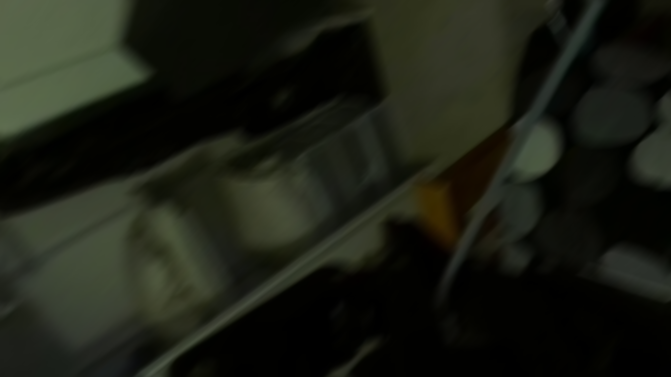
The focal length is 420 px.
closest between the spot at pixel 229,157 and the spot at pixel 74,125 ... The spot at pixel 74,125
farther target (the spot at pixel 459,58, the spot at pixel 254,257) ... The spot at pixel 254,257
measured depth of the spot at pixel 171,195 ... 1.86 m
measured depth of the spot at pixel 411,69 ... 1.83 m
